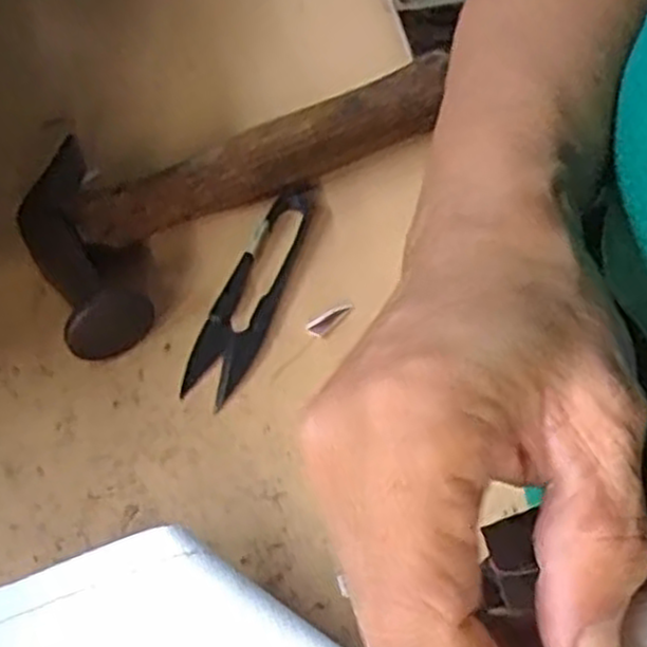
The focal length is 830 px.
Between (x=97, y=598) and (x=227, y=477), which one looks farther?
(x=227, y=477)

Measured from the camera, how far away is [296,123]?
0.352 metres

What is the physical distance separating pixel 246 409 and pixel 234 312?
4.2 cm

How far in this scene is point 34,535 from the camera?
0.919ft

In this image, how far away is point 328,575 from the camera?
281mm

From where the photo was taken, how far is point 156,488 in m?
0.292

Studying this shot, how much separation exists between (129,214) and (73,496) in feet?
0.367

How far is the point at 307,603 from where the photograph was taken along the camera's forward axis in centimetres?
27.7

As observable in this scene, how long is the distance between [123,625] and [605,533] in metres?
0.164

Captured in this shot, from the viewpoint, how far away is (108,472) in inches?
11.62

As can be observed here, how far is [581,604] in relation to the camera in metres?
0.138

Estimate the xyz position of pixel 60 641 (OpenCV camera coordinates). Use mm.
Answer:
(-81, 98, 249)

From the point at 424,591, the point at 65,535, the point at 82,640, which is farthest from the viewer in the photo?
the point at 65,535

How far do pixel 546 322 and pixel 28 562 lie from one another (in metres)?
0.205

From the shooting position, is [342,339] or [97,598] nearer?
[97,598]

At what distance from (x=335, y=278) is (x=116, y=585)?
15.3 cm

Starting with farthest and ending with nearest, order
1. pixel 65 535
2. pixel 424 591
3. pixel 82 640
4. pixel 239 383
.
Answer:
pixel 239 383
pixel 65 535
pixel 82 640
pixel 424 591

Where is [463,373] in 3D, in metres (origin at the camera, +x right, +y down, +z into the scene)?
(0.024, 0.009, 0.141)

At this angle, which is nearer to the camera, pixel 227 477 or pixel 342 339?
pixel 227 477

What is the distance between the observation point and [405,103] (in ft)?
1.191

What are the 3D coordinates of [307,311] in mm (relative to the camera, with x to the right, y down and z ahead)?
(-7, -4, 334)

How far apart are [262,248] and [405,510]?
0.222 m

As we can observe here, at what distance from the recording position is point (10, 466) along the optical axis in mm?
292
